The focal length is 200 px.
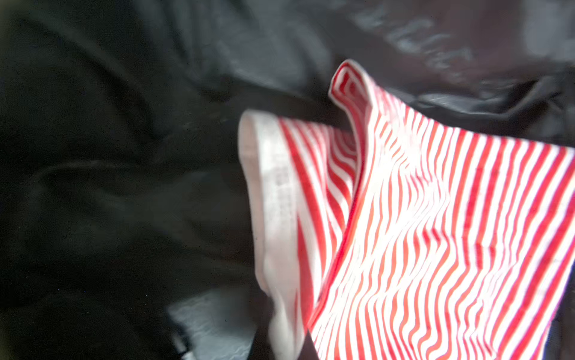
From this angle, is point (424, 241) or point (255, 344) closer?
point (255, 344)

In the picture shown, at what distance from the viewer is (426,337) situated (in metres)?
0.16

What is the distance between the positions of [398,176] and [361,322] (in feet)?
0.32

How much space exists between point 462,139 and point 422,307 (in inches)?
4.98

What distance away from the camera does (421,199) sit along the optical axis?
144 millimetres

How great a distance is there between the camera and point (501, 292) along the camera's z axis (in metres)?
0.17

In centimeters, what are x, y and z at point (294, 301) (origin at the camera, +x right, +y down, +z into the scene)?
(0.7, 4.5, 8.8)

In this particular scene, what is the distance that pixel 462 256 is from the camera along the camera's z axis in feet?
0.52

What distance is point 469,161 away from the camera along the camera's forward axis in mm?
159

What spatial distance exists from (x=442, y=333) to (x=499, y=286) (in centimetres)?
6.3

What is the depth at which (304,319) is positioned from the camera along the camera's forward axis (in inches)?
3.11

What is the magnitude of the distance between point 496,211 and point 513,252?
0.119 feet

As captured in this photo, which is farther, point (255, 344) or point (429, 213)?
point (429, 213)

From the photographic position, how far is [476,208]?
0.532ft

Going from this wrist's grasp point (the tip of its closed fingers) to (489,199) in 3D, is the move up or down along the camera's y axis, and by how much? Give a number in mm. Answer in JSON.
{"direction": "up", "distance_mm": 44}

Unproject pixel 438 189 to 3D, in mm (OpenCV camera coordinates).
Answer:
(123, 0, 155)

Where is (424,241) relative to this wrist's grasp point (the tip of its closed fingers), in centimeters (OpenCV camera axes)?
(10.8, -1.6, 5.4)

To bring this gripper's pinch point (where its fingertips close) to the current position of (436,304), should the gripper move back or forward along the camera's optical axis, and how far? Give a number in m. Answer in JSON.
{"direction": "forward", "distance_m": 0.065}

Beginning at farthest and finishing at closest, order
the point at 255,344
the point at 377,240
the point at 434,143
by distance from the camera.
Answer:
the point at 434,143, the point at 377,240, the point at 255,344

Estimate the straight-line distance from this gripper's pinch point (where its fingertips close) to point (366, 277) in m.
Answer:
0.07

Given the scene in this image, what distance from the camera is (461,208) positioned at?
0.16 m

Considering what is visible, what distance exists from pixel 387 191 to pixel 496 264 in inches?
4.99

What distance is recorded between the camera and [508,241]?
0.544ft

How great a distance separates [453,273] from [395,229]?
2.89 inches

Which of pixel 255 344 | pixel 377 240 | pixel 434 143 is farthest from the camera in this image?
pixel 434 143

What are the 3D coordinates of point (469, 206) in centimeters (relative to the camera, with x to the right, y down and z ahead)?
(15.4, 1.3, 16.2)

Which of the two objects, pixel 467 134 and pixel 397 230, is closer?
pixel 397 230
